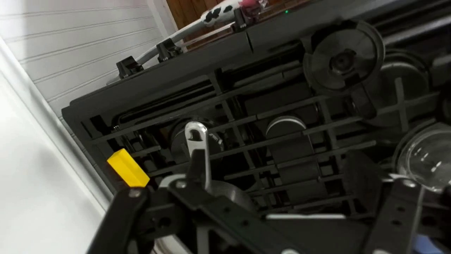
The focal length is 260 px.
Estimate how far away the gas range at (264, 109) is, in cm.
42.7
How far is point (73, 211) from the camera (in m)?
0.548
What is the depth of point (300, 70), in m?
0.381
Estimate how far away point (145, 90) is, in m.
0.431
